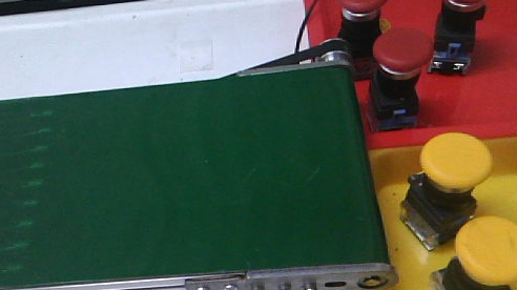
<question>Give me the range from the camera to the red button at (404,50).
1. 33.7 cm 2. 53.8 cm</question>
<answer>1.</answer>
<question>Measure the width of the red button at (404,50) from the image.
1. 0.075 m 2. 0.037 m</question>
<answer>2.</answer>
